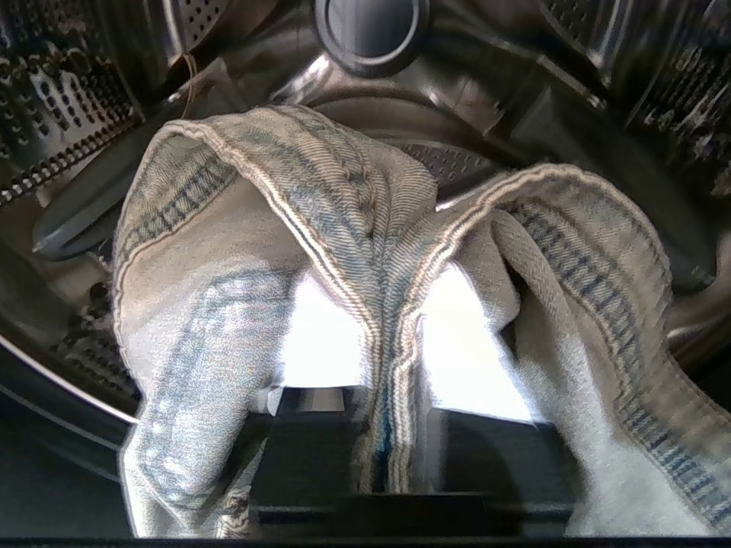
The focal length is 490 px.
Distance, the spot at pixel 381,53 to the spot at pixel 222,64? Answer in a sentence. Taking depth into account, the spot at pixel 381,53 and the spot at pixel 222,64 are 19 centimeters apart.
Could you tell me how far apart the spot at pixel 481,88 and the spot at pixel 272,36 really are? Answer in a sentence. The spot at pixel 481,88 and the spot at pixel 272,36 sit about 25 centimeters from each other.
Which is closer to the camera if you compare the spot at pixel 22,411 and the spot at pixel 181,77? Answer in a sentence. Comparing the spot at pixel 22,411 and the spot at pixel 181,77, the smaller distance from the camera belongs to the spot at pixel 22,411.
